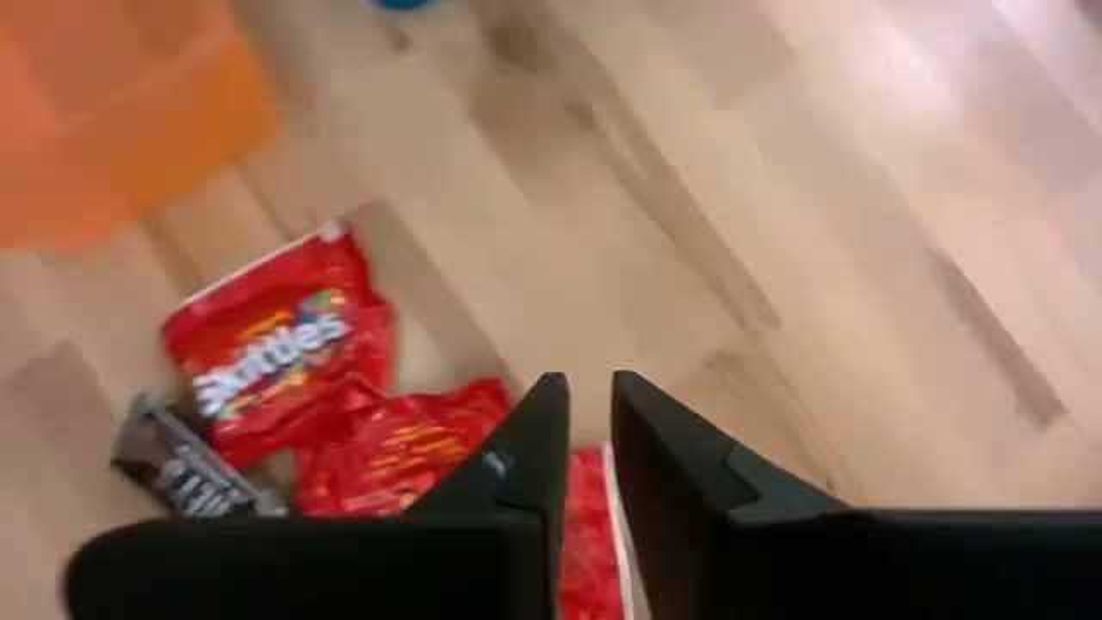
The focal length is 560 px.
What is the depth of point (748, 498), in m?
0.061
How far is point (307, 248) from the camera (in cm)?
20.4
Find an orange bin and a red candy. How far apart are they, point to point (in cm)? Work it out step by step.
Orange bin: at (135, 102), depth ≈ 22.1 cm
Red candy: at (281, 336), depth ≈ 19.9 cm
Offset in the image plane ≈ 11.5 cm
Depth offset = 22.1 - 19.9 = 2.2 cm
Straight-line distance = sqrt(offset in the image plane^2 + depth offset^2) = sqrt(11.5^2 + 2.2^2) = 11.7 cm
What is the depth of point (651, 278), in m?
0.223
